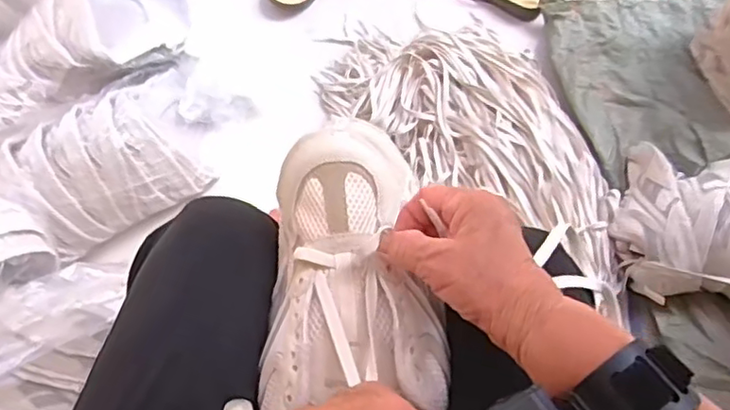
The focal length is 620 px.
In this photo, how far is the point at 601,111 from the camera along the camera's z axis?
37.06 inches

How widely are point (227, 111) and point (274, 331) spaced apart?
0.58m

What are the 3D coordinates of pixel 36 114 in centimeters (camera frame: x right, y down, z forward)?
(-41.8, -11.5, 77.5)

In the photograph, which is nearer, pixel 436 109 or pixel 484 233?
pixel 484 233

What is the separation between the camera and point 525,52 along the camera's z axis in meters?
1.02

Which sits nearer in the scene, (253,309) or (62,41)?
(253,309)

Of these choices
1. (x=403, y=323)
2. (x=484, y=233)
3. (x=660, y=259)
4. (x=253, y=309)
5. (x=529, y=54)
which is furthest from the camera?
(x=529, y=54)

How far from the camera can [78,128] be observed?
0.76 metres

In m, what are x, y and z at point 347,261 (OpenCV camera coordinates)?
(-0.011, 0.036, 0.392)

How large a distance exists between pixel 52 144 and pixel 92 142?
0.152 ft

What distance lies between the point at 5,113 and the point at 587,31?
869mm

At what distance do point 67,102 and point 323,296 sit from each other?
567 mm

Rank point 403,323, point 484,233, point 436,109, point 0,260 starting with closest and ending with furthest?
point 484,233 → point 403,323 → point 0,260 → point 436,109

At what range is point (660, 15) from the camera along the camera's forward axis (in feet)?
3.51

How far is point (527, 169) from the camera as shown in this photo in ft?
2.76

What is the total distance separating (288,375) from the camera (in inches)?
14.60

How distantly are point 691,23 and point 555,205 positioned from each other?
19.99 inches

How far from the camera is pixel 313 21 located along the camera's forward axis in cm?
105.8

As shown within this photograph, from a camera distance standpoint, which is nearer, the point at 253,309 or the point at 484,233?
the point at 484,233

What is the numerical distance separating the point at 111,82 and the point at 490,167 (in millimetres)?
520

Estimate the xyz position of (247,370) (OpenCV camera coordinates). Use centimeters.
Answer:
(-7.4, 10.4, 38.9)

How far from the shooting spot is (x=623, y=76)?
0.99 metres

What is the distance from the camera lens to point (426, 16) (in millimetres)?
1061
